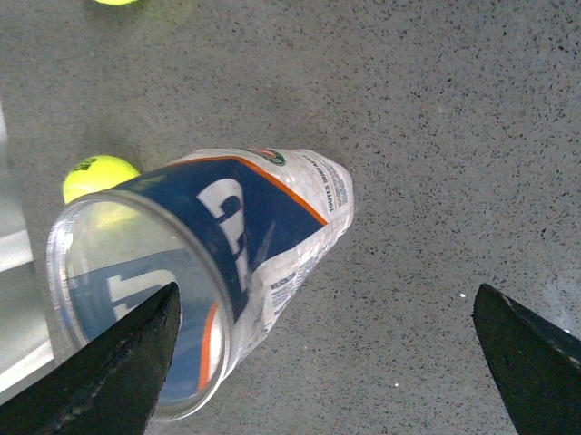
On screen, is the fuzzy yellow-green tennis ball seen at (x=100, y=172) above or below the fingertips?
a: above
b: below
a

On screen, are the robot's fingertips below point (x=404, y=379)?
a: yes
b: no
b

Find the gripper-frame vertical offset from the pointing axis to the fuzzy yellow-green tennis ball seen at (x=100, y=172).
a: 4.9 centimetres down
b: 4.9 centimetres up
a

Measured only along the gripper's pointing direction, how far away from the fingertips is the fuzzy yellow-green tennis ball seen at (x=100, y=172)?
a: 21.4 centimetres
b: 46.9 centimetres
a

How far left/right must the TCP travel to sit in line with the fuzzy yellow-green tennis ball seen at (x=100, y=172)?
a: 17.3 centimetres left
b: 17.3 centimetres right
a

